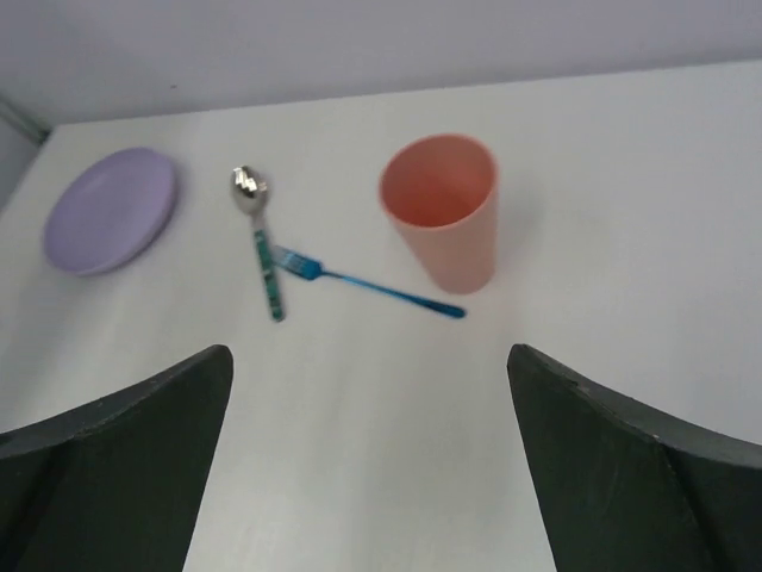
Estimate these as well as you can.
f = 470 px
To crop this photo so the blue utensil near [307, 268] is cut out but the cup near [437, 190] stays in, which side should be trimmed: right or left? Left
After releasing the blue utensil near [307, 268], which way in the camera image should the wrist move to get to the cup near [437, 190], left or right? Right
When the plate near [117, 205] is dragged toward the photo's centre, which side of it trails, right or left? Left
